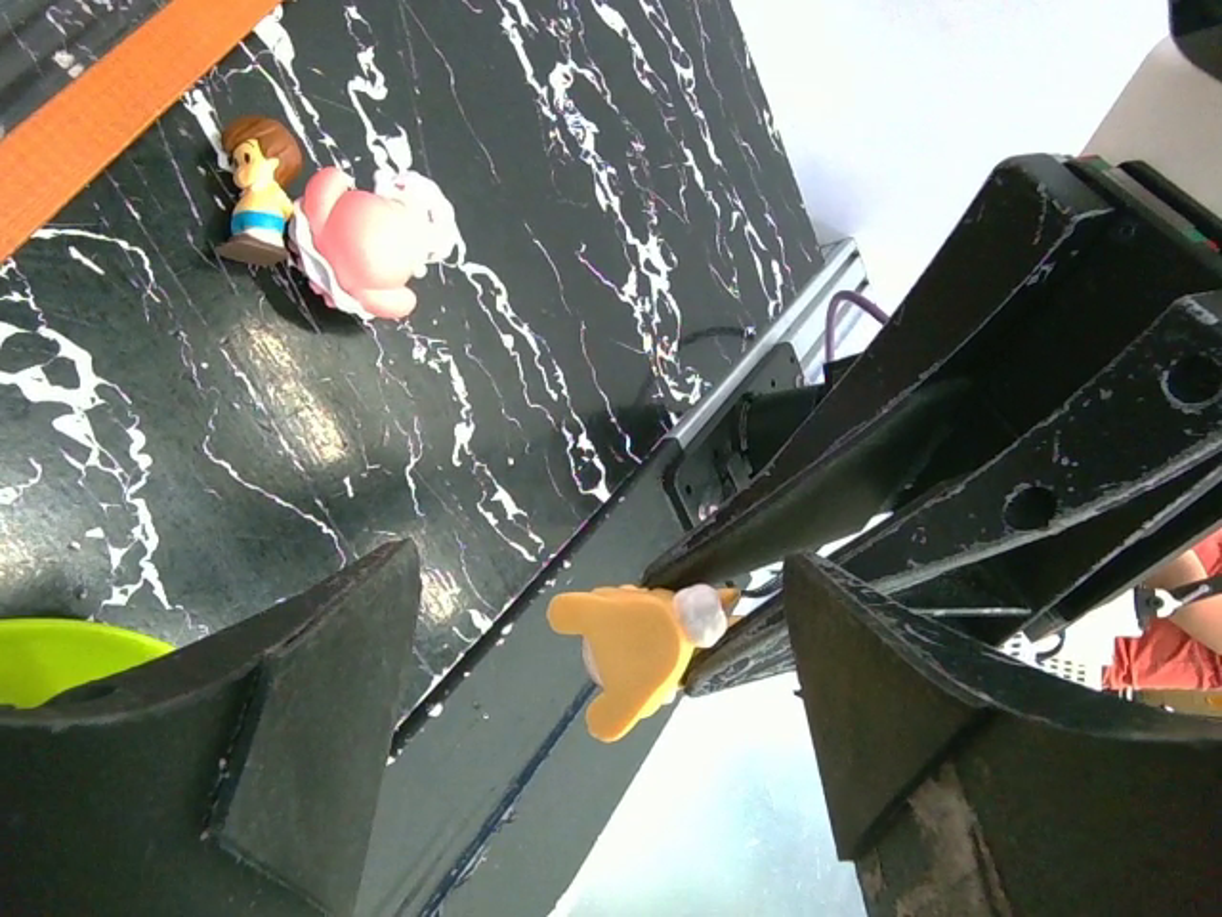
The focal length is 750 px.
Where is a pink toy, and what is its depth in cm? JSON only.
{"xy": [363, 243], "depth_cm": 27.4}
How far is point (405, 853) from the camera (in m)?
0.291
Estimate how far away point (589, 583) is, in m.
0.387
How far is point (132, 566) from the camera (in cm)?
23.4
